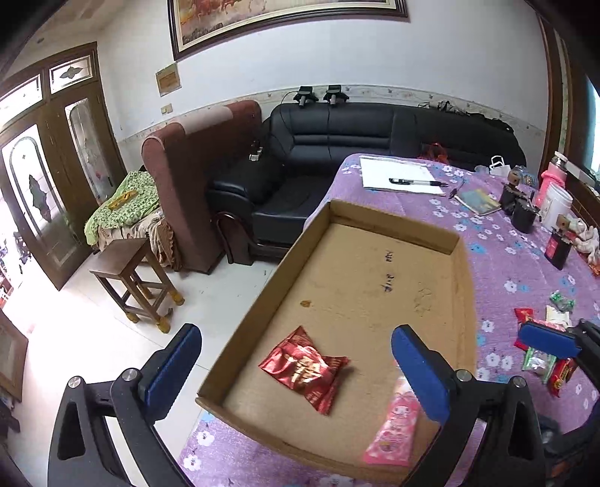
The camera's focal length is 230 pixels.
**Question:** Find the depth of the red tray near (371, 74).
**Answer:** not visible

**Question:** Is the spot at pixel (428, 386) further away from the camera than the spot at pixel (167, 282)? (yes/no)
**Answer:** no

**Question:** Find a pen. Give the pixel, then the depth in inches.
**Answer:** (417, 182), 17.8 inches

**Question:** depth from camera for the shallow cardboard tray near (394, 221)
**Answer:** 11.8 inches

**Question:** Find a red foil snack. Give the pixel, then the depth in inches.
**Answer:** (303, 368), 6.6 inches

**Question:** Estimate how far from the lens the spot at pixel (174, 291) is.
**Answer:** 47.2 inches

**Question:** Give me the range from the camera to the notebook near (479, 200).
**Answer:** 15.2 inches

